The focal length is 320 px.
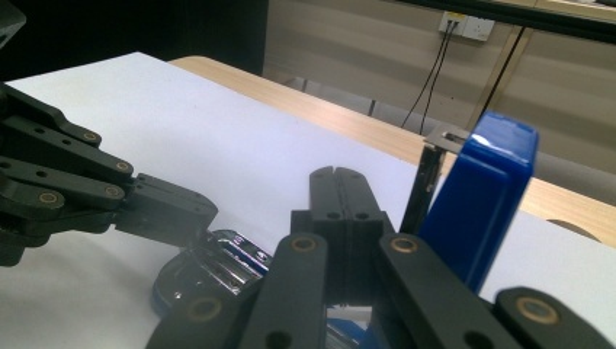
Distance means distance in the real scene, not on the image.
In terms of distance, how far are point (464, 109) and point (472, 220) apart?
4.537 feet

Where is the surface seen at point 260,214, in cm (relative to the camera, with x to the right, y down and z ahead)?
(-3.3, 2.8, 22.1)

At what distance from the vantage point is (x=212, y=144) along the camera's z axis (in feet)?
0.933

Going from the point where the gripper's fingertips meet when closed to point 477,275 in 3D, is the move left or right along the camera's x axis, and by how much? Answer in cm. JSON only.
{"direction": "right", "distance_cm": 3.0}

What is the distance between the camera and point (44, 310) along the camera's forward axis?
156 millimetres

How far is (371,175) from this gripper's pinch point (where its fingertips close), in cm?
16.3

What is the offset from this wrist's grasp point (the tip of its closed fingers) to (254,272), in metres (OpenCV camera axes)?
(-0.036, 0.044, 0.050)

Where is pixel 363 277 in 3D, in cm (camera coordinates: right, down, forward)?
(1.4, 2.6, 7.8)

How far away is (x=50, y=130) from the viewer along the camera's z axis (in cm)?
13.6

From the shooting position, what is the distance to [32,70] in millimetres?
604

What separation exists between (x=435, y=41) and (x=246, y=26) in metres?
0.709

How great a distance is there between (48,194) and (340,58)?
1.425 m

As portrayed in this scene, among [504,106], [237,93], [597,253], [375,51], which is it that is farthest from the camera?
[375,51]

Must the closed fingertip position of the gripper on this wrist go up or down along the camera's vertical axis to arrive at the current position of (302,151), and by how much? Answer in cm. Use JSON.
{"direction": "up", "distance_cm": 2.6}

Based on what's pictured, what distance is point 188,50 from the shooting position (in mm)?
899

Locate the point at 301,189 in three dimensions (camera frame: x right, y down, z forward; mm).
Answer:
(-5, 12, 246)

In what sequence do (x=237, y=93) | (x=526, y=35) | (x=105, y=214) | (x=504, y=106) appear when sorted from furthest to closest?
(x=504, y=106) → (x=526, y=35) → (x=237, y=93) → (x=105, y=214)

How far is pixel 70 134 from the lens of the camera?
141 mm

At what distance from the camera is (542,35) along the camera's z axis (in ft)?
3.460

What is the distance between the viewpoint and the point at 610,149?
1110mm

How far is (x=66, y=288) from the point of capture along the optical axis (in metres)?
0.165

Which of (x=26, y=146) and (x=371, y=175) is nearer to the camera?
(x=26, y=146)

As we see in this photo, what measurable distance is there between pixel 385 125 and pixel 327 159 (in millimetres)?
142

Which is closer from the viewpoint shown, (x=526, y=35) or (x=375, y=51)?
(x=526, y=35)

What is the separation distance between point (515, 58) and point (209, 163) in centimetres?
125.4

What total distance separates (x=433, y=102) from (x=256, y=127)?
1.193 metres

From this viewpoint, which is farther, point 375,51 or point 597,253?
point 375,51
